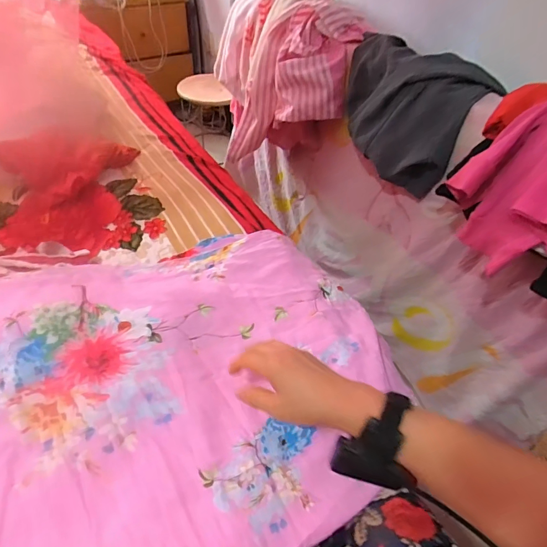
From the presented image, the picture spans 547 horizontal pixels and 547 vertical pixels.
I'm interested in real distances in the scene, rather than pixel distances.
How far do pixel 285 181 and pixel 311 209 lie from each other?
131 millimetres

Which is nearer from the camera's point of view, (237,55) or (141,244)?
(141,244)

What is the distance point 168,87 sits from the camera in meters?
1.755

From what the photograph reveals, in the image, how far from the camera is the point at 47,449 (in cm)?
42.3

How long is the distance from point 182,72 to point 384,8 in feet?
3.420

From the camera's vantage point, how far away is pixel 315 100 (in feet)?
2.751

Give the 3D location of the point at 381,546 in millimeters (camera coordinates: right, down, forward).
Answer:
(110, 278, 406)

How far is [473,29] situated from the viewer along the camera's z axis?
2.559ft

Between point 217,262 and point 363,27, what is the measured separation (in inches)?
25.68

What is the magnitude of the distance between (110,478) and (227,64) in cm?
105.6

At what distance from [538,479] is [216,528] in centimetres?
29.9

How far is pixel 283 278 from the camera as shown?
607 millimetres

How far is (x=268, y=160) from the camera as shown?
3.978 ft

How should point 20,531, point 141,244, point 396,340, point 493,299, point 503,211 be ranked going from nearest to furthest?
point 20,531
point 503,211
point 141,244
point 493,299
point 396,340

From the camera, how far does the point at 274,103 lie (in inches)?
36.41

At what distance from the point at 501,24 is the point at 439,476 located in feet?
2.641

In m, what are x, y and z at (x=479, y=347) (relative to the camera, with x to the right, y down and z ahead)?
(0.413, 0.149, 0.796)

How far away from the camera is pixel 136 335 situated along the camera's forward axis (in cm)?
49.1

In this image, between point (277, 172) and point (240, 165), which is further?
point (240, 165)

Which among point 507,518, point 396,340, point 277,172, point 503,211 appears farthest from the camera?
point 277,172

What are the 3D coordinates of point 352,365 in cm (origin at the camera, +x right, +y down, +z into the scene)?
(10.3, 11.9, 51.8)

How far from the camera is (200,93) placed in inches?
68.75

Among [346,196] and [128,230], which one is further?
[346,196]
